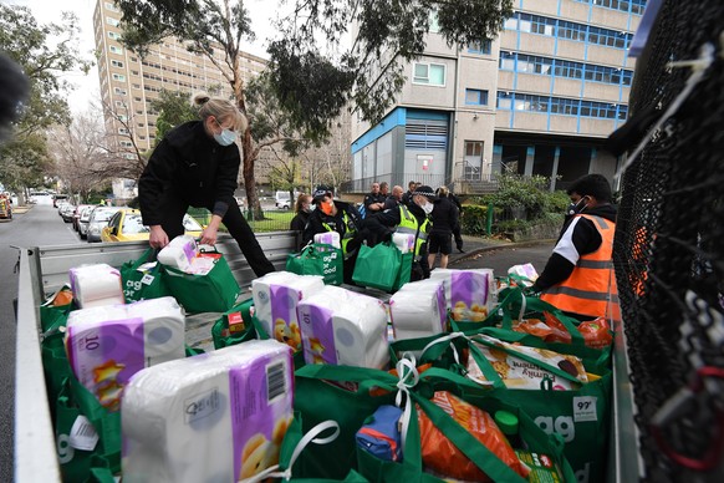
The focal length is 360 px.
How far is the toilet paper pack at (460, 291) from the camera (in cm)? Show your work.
Endpoints: (430, 278), (494, 278)
Real size ≈ 33.9 cm
Size in pixels = 494 − 430 = 64 px
Distance = focal length × real size ÷ size in pixels = 360 × 33.9 ÷ 64 = 190.7 cm
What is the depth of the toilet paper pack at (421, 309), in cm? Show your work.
Endpoints: (418, 281), (418, 338)
Real size ≈ 24.0 cm
Size in pixels = 338 − 281 = 57 px
Distance = focal length × real size ÷ size in pixels = 360 × 24.0 ÷ 57 = 151.6 cm
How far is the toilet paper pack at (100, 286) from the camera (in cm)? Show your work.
Endpoints: (71, 288), (121, 281)
Real size ≈ 27.7 cm
Size in pixels = √((121 − 71)² + (288 − 281)²) = 50 px
Distance = focal length × real size ÷ size in pixels = 360 × 27.7 ÷ 50 = 199.4 cm
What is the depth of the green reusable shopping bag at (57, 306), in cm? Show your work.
Endpoints: (66, 284), (43, 333)
Real size ≈ 29.0 cm
Size in pixels = √((66 − 43)² + (333 − 284)²) = 54 px
Distance = focal length × real size ÷ size in pixels = 360 × 29.0 ÷ 54 = 193.3 cm
